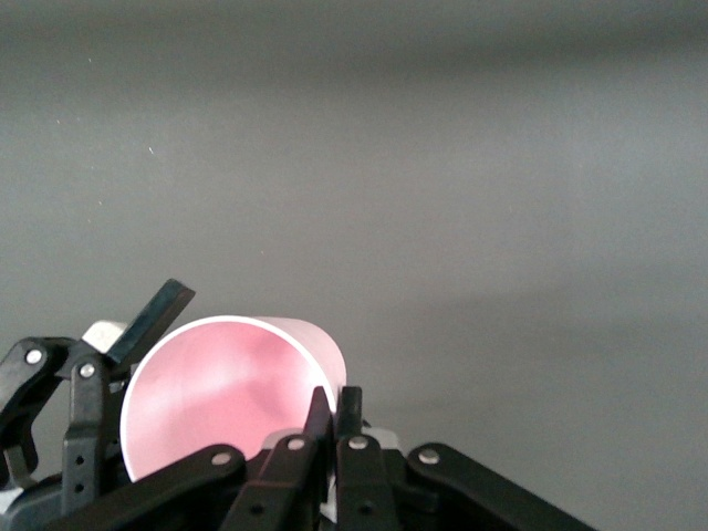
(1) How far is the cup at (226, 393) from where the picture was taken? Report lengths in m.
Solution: 0.198 m
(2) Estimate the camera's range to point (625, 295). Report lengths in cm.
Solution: 47.2 cm
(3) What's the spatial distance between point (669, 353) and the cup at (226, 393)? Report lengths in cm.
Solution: 50.6 cm
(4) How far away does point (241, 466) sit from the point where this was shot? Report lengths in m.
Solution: 0.111 m
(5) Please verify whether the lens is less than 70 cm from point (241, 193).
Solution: Yes
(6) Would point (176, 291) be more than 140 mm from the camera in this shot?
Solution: Yes
